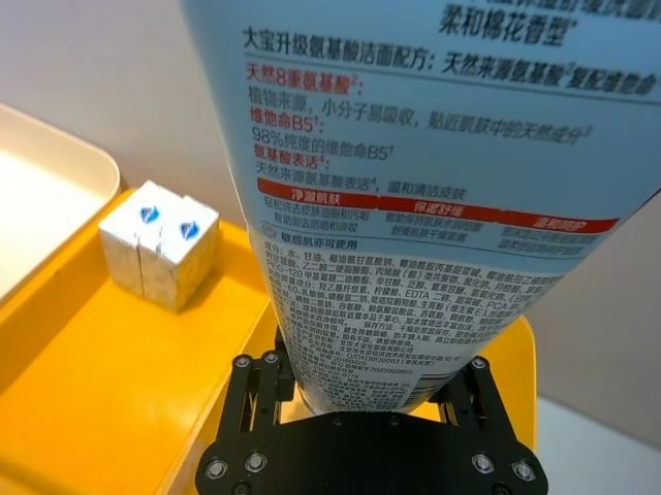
- Work out how far point [285, 311] is from the camera's viewpoint.
- Point [285, 311] sits about 3.7 in away.
- What's the front-to-back distance from the tube at [413, 205] to point [57, 423], relative to the camera?
- My estimate is 10.1 in.
- Find the distance between the tube at [413, 205] and point [564, 425].
- Just about 17.6 in.
- How far away does point [482, 267] sit from the point where this was shot?
- 2.8 in.
